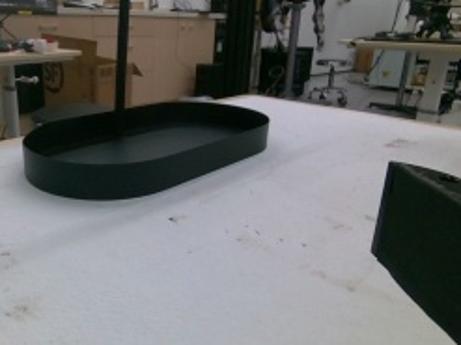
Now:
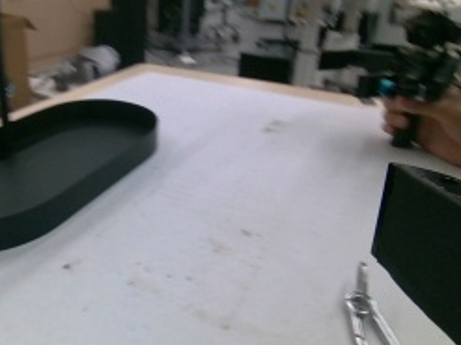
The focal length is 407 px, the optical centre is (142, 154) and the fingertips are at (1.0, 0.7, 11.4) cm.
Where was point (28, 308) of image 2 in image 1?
[132, 243]
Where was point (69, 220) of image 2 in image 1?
[175, 188]
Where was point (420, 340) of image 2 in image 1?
out of view
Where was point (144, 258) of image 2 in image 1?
[253, 223]
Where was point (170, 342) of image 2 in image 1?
[285, 290]
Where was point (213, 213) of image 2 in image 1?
[330, 199]
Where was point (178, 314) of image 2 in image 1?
[293, 270]
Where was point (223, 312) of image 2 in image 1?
[346, 276]
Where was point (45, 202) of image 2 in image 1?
[155, 160]
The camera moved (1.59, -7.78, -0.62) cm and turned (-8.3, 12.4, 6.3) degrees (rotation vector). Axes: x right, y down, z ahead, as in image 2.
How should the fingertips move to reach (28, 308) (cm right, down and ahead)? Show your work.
In image 1: (132, 243)
Lens distortion: small
With the camera's turn undone = (132, 243) rotated by (8.3, -12.4, -6.3) degrees = (50, 190)
Disparity in y = 190 - 308 = -118 px
Pixels from centre = 190 - 154 = 36 px
Depth = (focal length * move down - pixels from centre * move ahead) / disparity = (407 * (-7.78) - 36 * (-0.62)) / (-118) = (-3166.46 - (-22.32)) / (-118) = -3144.14 / (-118) = 26.6 cm
Right of the camera = (x - centre x) * depth / focal length = (28 - 142) * 26.6 / 407 = -7.5 cm
Down from the camera = (y - centre y) * depth / focal length = (308 - 154) * 26.6 / 407 = 10.1 cm
From the fingertips = (right, down, depth) - fingertips = (-7.5, 10.1, 26.6) - (1.0, 0.7, 11.4) = (-8.5, 9.4, 15.2) cm
Would closing now pinch that exact spot? no
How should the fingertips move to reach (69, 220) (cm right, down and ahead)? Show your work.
In image 1: (175, 188)
Lens distortion: small
With the camera's turn undone = (175, 188) rotated by (8.3, -12.4, -6.3) degrees = (87, 130)
Disparity in y = 130 - 220 = -90 px
Pixels from centre = 130 - 154 = -24 px
Depth = (focal length * move down - pixels from centre * move ahead) / disparity = (407 * (-7.78) - (-24) * (-0.62)) / (-90) = (-3166.46 - 14.88) / (-90) = -3181.34 / (-90) = 35.3 cm
Right of the camera = (x - centre x) * depth / focal length = (69 - 142) * 35.3 / 407 = -6.3 cm
Down from the camera = (y - centre y) * depth / focal length = (220 - 154) * 35.3 / 407 = 5.7 cm
From the fingertips = (right, down, depth) - fingertips = (-6.3, 5.7, 35.3) - (1.0, 0.7, 11.4) = (-7.3, 5.0, 23.9) cm
Would closing now pinch that exact spot? no
